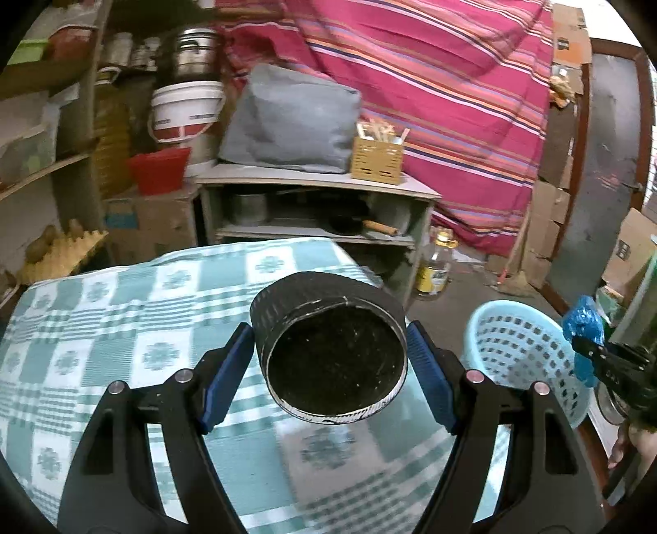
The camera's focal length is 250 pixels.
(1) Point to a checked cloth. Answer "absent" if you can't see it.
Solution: (122, 329)
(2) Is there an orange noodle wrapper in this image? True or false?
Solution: false
